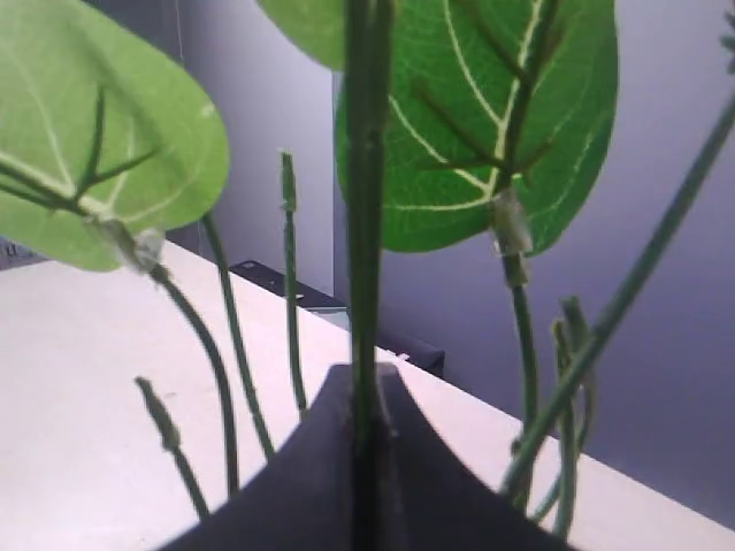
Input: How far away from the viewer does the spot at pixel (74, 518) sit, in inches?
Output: Estimated at 15.7 inches.
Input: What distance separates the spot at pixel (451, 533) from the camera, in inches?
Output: Estimated at 2.5 inches.
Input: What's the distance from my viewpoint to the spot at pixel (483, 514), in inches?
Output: Estimated at 2.7 inches.
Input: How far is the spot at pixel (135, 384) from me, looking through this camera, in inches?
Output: Depth: 21.8 inches.
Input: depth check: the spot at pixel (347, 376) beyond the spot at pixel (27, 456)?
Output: nope
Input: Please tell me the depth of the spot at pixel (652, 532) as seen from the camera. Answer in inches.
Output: 15.7 inches from the camera.
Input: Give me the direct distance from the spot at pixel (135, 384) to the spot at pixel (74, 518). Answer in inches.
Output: Somewhere around 6.6 inches.
